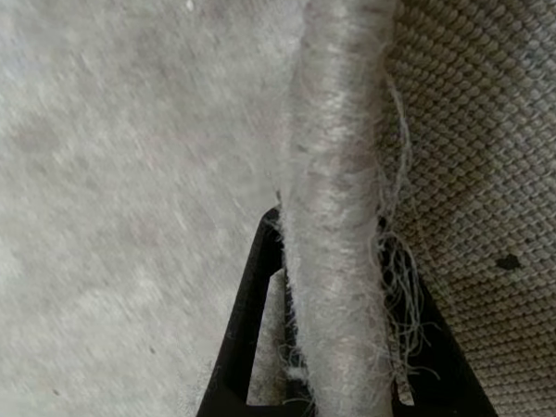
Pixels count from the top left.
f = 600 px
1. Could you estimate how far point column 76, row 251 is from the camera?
34.8 centimeters
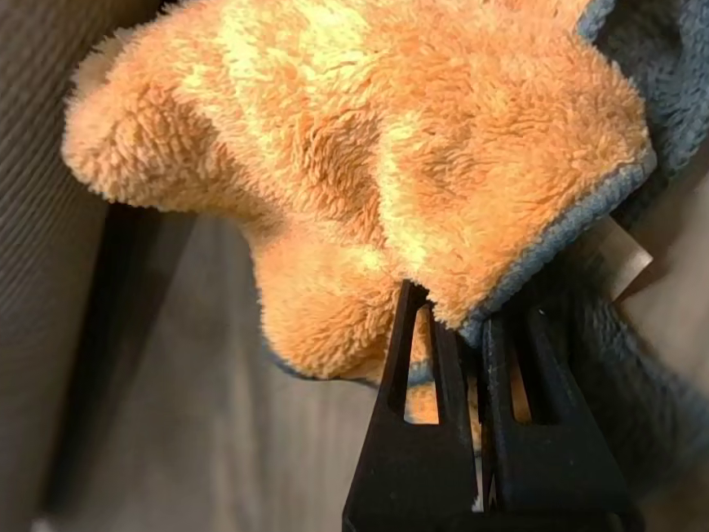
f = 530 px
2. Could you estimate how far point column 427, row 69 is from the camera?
10.2 centimeters
